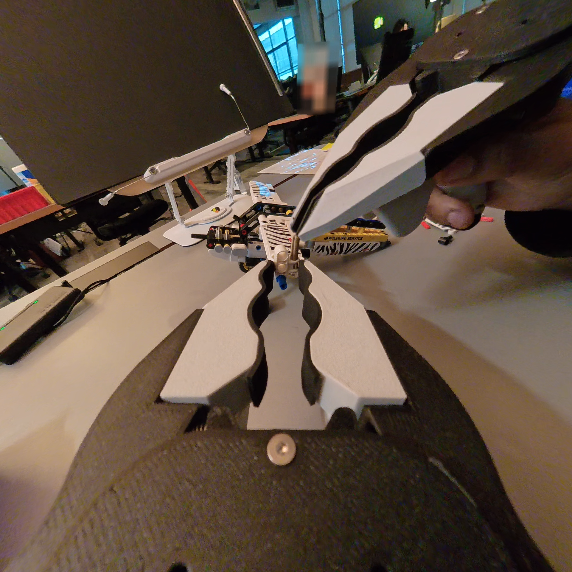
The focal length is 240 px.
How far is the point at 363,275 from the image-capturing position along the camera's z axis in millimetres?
269

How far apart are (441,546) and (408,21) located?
665.0 cm

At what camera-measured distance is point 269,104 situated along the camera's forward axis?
48.7cm

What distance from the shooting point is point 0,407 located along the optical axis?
0.265 m

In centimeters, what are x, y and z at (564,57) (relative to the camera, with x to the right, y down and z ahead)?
(10.3, -8.5, 8.9)

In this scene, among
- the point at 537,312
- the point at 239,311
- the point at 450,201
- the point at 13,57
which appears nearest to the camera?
the point at 239,311

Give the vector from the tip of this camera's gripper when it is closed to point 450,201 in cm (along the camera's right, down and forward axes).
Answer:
(10.8, -4.1, 0.5)

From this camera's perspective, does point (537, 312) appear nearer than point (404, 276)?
Yes

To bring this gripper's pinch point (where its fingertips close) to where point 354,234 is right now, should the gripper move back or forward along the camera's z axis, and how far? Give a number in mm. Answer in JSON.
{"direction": "forward", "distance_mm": 128}

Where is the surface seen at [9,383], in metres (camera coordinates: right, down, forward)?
(-0.337, 0.119, 0.293)

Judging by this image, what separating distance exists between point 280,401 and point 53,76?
0.521 m

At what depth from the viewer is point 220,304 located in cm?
9.7

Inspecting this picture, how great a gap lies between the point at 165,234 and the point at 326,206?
54.5 cm

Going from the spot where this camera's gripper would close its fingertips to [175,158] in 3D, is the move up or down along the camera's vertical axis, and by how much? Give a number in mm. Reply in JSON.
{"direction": "up", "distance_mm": 195}

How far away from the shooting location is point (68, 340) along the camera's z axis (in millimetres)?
332

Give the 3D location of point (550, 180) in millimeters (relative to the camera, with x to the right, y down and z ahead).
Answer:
(147, -59, 134)

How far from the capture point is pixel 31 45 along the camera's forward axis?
0.326m

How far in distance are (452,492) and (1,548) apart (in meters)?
0.281

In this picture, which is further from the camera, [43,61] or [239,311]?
[43,61]

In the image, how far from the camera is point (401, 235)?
0.480 feet

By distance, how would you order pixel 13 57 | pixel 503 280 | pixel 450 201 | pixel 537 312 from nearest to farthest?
pixel 450 201 → pixel 537 312 → pixel 503 280 → pixel 13 57

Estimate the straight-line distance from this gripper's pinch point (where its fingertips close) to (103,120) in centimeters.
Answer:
41.7

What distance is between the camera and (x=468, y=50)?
0.375 ft

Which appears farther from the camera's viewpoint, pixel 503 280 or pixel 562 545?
pixel 503 280

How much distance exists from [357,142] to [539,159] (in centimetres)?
9.4

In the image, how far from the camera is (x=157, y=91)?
0.393m

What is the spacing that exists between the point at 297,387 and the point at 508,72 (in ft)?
0.678
